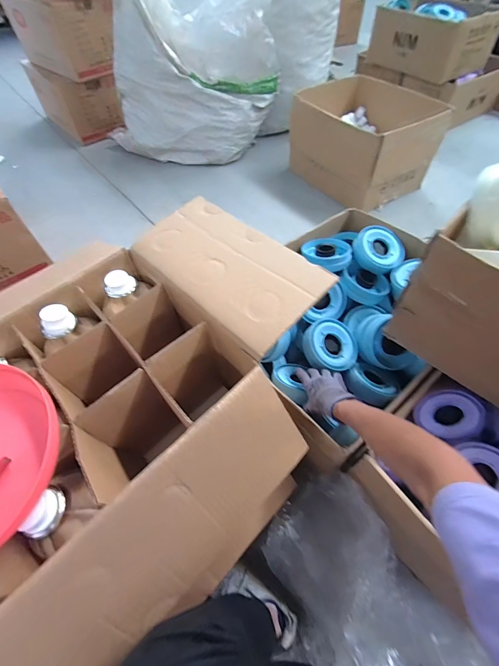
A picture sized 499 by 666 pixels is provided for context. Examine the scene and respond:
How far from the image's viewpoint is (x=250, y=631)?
16.92 inches

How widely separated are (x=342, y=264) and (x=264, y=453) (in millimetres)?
568

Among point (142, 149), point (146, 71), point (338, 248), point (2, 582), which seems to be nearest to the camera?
point (2, 582)

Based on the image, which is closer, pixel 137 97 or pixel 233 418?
pixel 233 418

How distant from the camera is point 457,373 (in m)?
0.580

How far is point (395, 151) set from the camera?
1.246 metres

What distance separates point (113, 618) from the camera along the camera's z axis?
0.361 metres

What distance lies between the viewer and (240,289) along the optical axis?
49.3 cm

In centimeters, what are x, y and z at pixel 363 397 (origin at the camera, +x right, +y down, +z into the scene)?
(26.7, 14.9, 72.1)

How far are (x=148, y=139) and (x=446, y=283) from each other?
5.855 feet

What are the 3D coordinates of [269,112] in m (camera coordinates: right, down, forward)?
(0.109, -1.199, 1.684)

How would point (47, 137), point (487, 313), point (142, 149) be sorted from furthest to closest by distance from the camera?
1. point (47, 137)
2. point (142, 149)
3. point (487, 313)

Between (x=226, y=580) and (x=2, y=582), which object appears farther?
(x=226, y=580)

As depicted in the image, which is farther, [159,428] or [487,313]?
[159,428]

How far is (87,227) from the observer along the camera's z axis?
1.481m

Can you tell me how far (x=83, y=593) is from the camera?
0.343 meters

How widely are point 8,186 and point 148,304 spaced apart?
5.699 ft

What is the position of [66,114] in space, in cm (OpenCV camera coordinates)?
(-106.4, -126.5, 179.4)

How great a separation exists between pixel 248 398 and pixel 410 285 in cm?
34.8

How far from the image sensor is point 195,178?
170.9cm

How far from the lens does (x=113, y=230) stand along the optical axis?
149.3 cm

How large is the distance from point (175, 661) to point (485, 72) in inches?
104.34

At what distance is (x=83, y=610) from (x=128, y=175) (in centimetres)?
187.2
